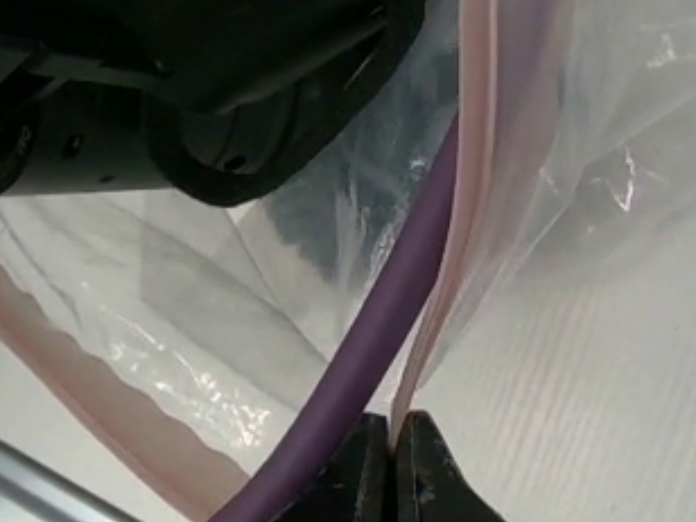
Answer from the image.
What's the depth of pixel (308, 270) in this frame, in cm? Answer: 39.0 cm
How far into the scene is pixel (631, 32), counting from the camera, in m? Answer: 0.346 m
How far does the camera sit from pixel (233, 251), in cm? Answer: 40.8 cm
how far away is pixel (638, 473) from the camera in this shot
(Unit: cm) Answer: 33.6 cm
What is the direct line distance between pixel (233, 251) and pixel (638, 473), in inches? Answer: 7.9 in
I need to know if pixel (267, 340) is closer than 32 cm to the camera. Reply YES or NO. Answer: NO
